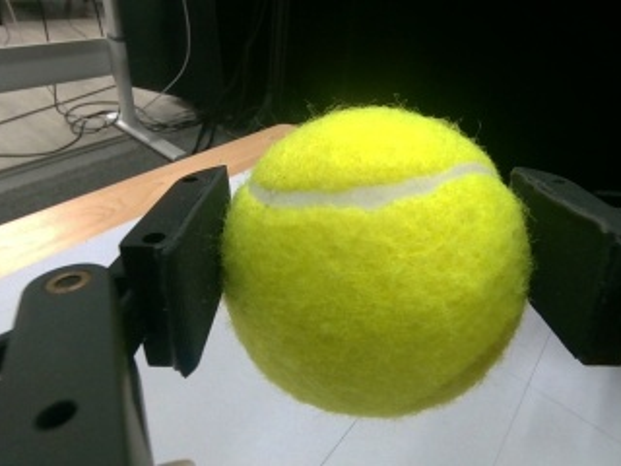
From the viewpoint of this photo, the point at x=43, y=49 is 1.61 m away.
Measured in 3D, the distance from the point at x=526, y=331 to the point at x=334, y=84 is 1.30 m.
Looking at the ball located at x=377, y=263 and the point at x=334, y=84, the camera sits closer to the ball located at x=377, y=263.
